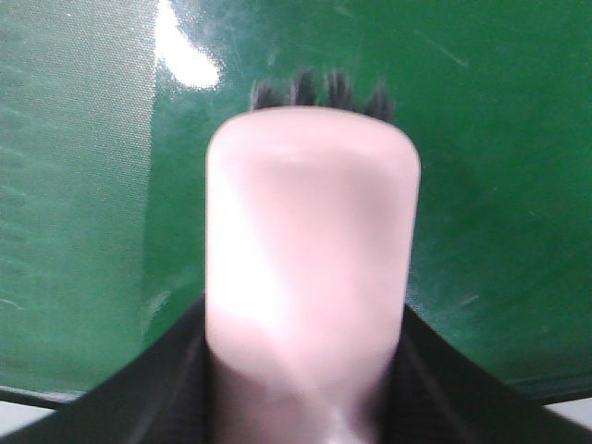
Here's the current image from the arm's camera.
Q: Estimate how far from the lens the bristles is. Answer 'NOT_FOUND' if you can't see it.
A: 20.5 centimetres.
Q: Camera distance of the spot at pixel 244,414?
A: 9.4 centimetres.
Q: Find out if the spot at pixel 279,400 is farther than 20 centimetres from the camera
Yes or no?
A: No.
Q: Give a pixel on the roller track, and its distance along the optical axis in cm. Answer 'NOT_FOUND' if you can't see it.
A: NOT_FOUND
